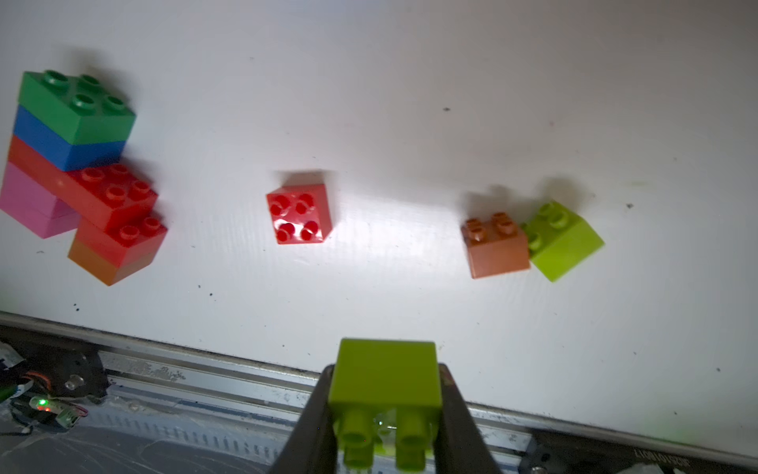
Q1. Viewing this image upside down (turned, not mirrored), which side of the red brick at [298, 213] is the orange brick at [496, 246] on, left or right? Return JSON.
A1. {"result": "left"}

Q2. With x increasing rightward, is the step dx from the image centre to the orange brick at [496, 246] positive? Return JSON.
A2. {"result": "yes"}

